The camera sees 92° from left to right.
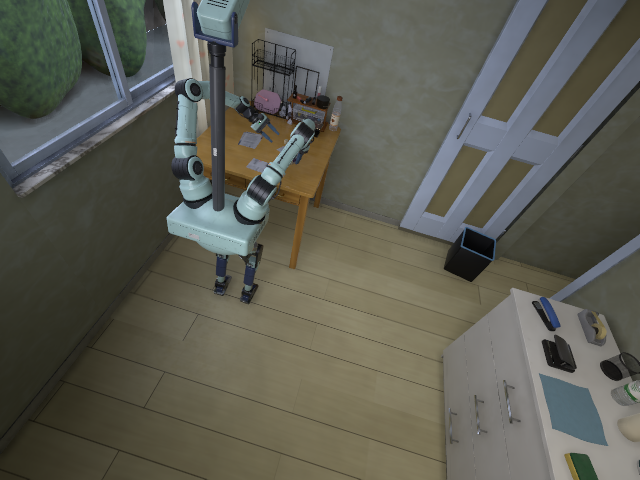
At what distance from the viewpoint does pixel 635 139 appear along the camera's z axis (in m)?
1.923

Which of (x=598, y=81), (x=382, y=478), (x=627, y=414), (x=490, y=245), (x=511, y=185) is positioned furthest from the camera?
(x=490, y=245)

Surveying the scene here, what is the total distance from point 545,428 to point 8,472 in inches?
87.51

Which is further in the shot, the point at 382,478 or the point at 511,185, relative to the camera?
the point at 511,185

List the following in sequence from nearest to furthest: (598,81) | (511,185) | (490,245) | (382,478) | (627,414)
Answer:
(627,414), (382,478), (598,81), (511,185), (490,245)

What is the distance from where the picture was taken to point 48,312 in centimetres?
144.2

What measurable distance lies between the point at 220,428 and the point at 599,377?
1745 millimetres

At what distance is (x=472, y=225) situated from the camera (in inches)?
103.27

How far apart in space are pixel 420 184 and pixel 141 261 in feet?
7.001

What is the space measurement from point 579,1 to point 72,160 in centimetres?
248.0

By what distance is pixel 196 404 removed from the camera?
1.665 metres

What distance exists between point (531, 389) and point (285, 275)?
5.165ft

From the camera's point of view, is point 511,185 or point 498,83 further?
point 511,185

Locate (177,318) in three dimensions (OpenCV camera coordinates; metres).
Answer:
(-0.899, 0.495, 1.953)

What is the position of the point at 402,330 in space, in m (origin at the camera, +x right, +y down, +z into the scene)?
(0.579, 0.635, 2.171)

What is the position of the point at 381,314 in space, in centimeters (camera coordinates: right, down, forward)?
(44.2, 53.6, 222.6)

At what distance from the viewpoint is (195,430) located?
158.9 cm

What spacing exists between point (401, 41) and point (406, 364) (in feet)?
6.581

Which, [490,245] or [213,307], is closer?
[213,307]

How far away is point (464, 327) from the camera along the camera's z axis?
7.464 feet

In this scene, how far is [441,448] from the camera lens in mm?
1729

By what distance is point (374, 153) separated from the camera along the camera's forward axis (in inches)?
95.04

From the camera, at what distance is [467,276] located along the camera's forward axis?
254.8 cm
